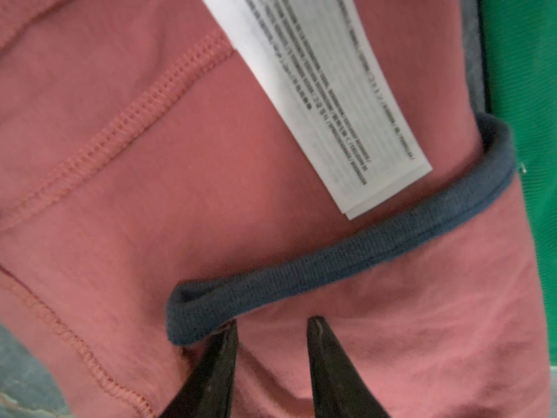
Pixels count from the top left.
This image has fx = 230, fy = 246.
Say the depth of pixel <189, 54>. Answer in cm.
6.7 centimeters
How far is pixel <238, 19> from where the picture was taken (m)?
0.066 meters
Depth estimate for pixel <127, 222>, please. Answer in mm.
78 millimeters
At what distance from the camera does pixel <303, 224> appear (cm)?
8.6 centimeters
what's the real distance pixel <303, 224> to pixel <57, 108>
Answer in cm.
8.4 centimeters
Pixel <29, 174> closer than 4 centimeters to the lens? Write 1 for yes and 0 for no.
0
